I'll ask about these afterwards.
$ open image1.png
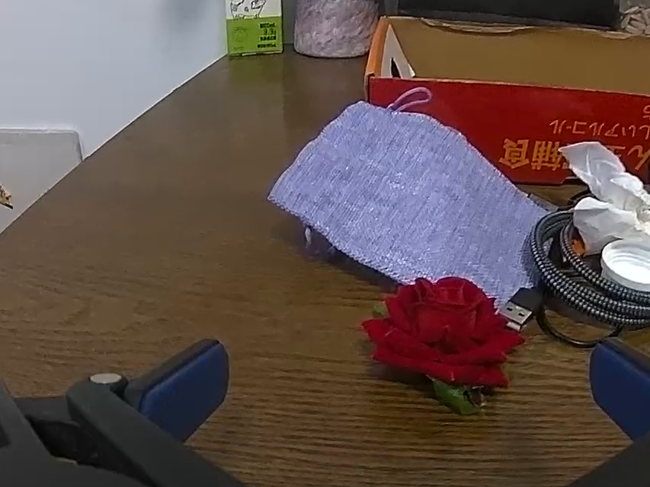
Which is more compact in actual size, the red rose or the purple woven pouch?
the red rose
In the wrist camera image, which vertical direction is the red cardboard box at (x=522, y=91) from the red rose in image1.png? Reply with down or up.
up
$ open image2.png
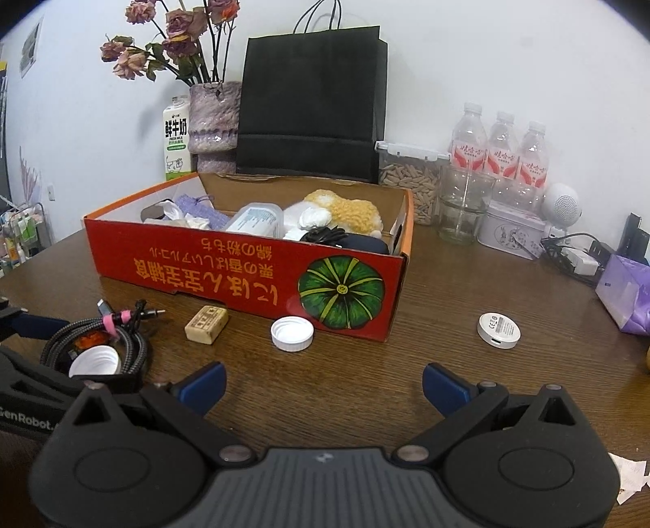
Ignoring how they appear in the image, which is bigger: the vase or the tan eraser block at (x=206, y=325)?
the vase
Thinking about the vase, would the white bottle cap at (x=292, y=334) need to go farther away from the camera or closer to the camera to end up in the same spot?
farther
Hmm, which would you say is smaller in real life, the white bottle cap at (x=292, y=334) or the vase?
the white bottle cap
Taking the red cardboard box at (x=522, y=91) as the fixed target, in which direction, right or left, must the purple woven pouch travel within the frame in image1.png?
right
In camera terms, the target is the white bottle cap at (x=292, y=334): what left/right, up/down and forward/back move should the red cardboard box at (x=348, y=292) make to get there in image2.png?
left by 0.039 m, then down by 0.030 m, then forward by 0.008 m
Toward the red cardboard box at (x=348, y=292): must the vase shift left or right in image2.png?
right
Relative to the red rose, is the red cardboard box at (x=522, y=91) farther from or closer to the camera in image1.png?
farther
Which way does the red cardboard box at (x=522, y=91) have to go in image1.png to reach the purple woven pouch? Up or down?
down
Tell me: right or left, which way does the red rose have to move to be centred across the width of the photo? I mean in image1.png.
left
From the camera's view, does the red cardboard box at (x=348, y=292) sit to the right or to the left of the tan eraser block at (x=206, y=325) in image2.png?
right
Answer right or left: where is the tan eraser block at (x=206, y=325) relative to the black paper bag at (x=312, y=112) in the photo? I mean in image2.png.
left
